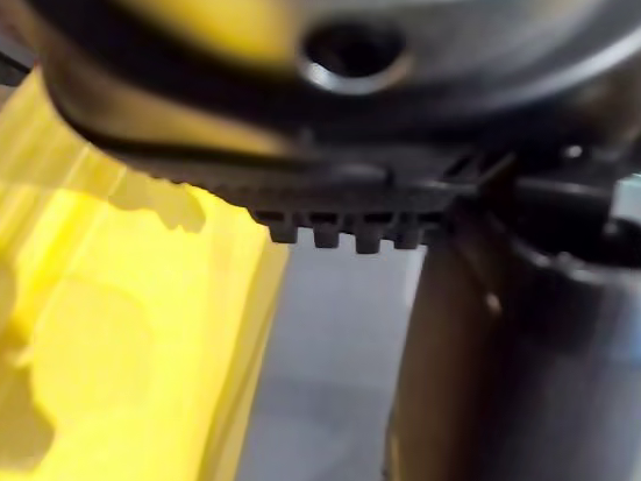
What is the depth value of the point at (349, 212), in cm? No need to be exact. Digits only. 8
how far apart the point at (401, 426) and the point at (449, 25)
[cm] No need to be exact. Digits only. 7
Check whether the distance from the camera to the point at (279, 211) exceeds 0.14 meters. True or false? false
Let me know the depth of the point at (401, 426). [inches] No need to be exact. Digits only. 3
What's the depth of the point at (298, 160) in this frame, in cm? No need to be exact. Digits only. 5
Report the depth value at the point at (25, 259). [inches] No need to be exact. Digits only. 5
